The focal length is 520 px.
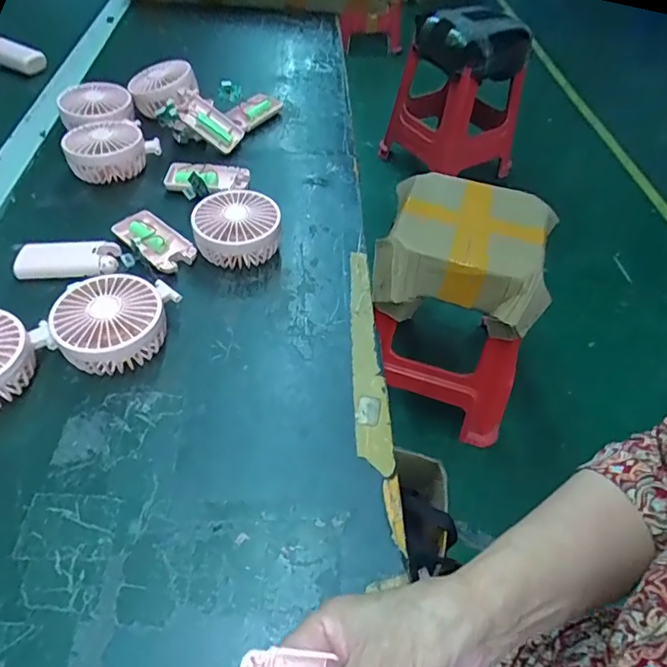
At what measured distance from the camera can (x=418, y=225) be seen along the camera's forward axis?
1167 mm

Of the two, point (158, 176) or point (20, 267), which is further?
point (158, 176)

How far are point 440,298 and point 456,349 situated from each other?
656 mm

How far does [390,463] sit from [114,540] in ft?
0.65

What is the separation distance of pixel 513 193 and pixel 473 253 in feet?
0.59

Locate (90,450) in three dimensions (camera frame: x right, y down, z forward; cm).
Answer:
(-18.3, 8.8, 39.3)

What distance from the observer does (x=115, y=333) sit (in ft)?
1.36

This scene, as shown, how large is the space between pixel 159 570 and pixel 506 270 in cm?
121.3

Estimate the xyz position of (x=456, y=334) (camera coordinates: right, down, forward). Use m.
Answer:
(0.364, 0.003, 1.548)

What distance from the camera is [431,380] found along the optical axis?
1.19 metres

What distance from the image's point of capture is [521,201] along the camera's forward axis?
44.09 inches

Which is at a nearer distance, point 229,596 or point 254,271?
point 229,596

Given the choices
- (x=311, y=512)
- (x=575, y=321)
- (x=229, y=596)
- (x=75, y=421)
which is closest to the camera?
(x=229, y=596)

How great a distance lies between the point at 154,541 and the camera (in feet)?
1.15

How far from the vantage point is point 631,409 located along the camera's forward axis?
1438 mm

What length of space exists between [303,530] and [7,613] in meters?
0.19

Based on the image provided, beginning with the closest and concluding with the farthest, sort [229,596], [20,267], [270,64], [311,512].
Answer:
1. [229,596]
2. [311,512]
3. [20,267]
4. [270,64]

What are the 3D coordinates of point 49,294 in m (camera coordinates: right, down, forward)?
(-0.268, -0.037, 0.493)

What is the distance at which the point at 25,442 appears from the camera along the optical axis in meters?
0.40

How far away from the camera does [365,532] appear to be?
36.0cm

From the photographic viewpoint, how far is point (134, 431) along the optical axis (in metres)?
0.41

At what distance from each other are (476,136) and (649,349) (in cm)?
113.7
